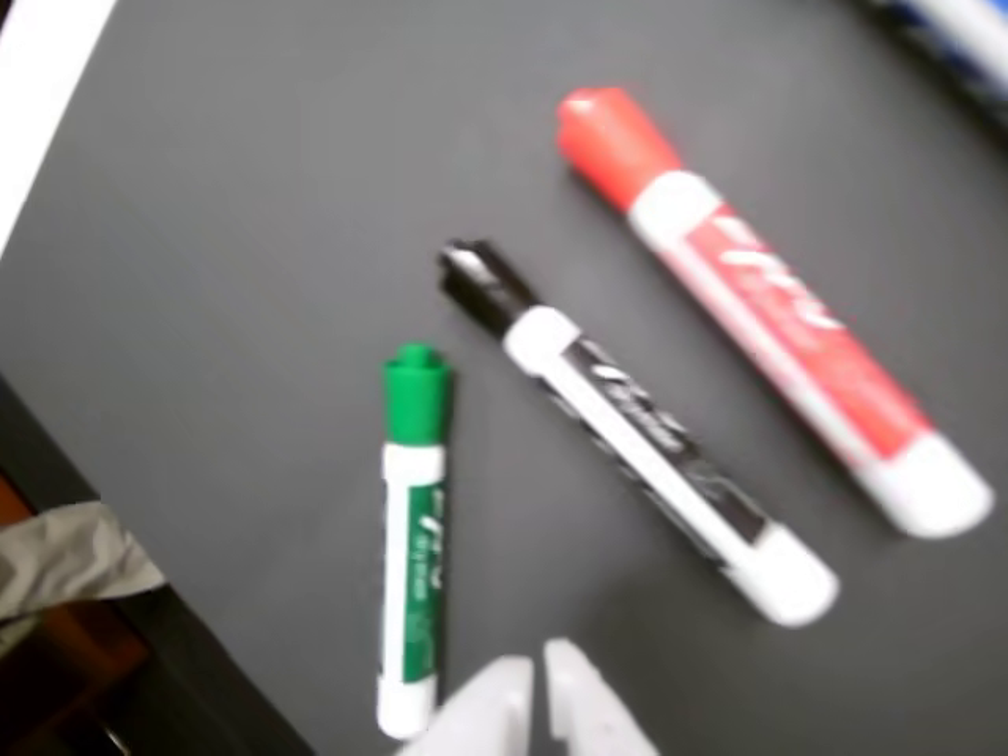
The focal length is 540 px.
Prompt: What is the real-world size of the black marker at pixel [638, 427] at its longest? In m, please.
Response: I'd say 0.13 metres.

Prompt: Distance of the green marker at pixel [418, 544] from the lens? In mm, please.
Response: Depth: 171 millimetres.

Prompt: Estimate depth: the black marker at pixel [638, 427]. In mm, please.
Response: The black marker at pixel [638, 427] sits about 143 millimetres away.

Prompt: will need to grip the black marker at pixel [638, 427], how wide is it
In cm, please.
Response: roughly 2 centimetres

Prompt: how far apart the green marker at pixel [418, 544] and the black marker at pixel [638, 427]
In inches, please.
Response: That's roughly 3 inches.

